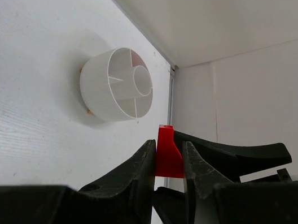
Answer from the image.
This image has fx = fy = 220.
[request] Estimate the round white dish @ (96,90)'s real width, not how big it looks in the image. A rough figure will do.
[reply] ~6 in
